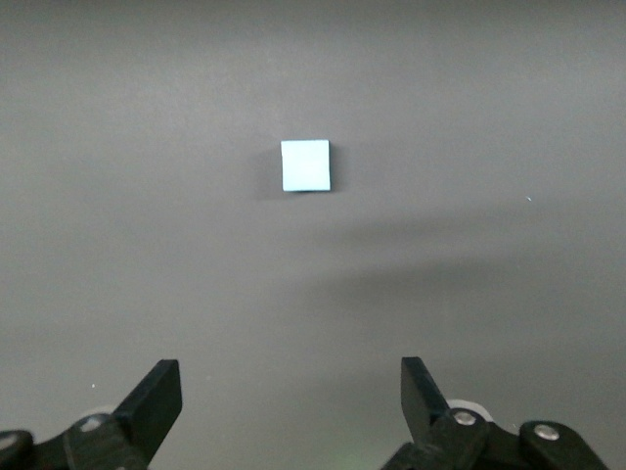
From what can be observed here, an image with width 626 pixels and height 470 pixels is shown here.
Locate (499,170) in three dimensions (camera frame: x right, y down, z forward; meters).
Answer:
(0.254, -0.095, 0.522)

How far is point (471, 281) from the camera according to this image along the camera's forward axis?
1.835ft

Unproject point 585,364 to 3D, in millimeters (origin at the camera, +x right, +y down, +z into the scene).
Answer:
(423, 197, 590)

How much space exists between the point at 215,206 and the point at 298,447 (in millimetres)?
420

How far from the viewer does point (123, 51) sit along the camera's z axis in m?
0.489

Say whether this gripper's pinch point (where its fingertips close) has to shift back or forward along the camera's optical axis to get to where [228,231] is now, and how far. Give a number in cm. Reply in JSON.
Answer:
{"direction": "forward", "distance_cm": 37.9}

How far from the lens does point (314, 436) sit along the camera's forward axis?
24.47 inches

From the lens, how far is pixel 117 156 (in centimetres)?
51.9

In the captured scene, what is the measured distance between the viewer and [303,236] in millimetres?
545

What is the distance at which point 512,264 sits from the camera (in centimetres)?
55.3

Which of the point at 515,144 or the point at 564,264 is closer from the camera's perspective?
the point at 515,144

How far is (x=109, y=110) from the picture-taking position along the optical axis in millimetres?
505

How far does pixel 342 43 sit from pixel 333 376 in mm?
481

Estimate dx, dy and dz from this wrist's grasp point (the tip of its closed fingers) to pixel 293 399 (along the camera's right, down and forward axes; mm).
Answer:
(-25, 193, 441)

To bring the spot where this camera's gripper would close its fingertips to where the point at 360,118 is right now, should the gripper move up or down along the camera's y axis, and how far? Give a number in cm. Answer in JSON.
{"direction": "up", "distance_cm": 22.3}

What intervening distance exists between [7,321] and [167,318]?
0.248 m

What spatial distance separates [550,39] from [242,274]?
0.519m

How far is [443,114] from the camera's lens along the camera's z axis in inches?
19.89

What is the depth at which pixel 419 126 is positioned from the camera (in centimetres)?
50.9

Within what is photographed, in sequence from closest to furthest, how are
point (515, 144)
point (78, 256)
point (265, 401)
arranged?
point (515, 144), point (78, 256), point (265, 401)

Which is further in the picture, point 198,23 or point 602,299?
point 602,299

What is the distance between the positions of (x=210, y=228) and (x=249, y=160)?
0.113 m

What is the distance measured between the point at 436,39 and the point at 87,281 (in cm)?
59.5

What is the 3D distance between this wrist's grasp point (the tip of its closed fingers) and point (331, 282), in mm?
397

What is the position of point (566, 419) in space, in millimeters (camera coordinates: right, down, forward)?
(408, 293, 612)

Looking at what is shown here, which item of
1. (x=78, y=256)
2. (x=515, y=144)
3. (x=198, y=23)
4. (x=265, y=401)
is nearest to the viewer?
(x=198, y=23)

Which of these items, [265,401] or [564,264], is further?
[265,401]
